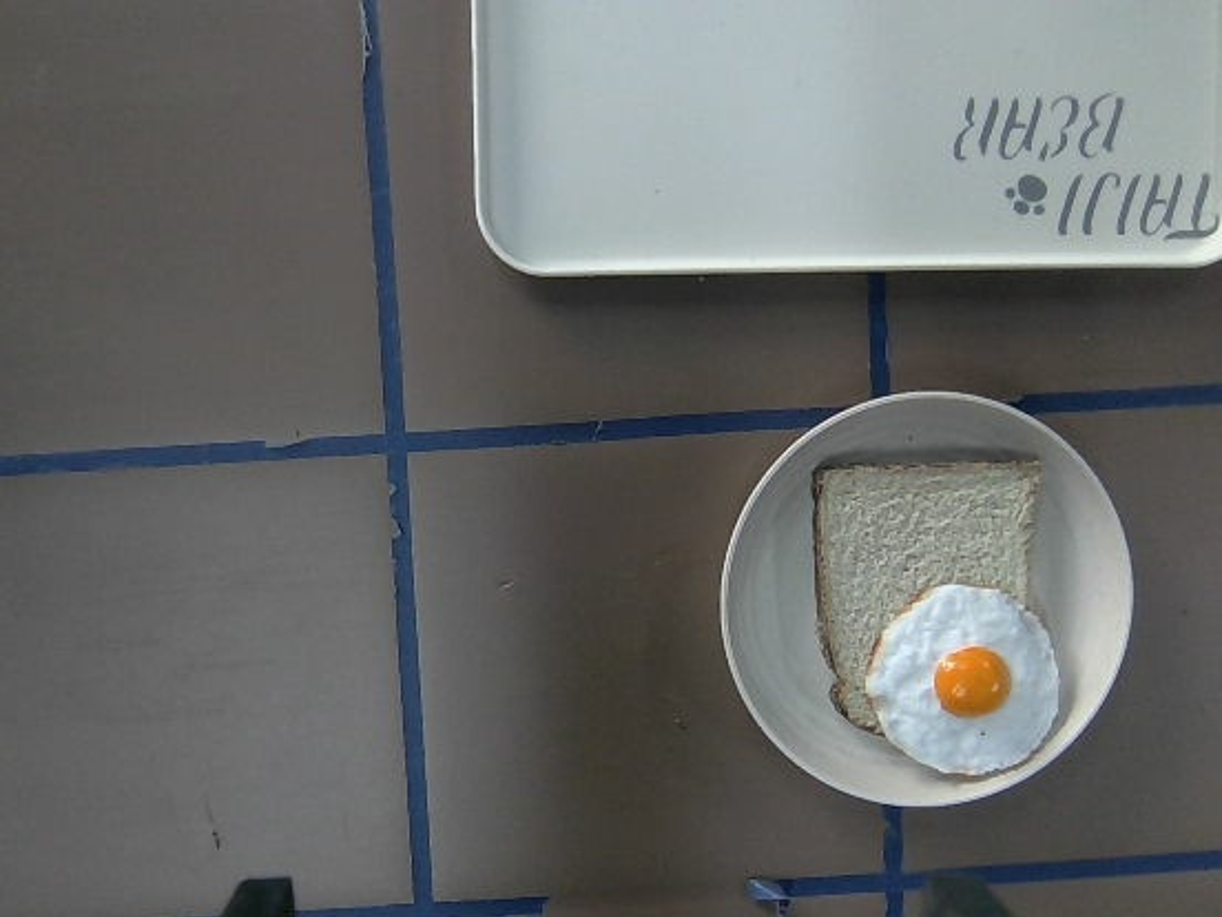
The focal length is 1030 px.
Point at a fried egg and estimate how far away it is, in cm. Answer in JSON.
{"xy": [964, 676], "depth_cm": 48.6}
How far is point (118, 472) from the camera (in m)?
0.509
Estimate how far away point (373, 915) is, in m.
0.526
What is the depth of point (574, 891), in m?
0.526
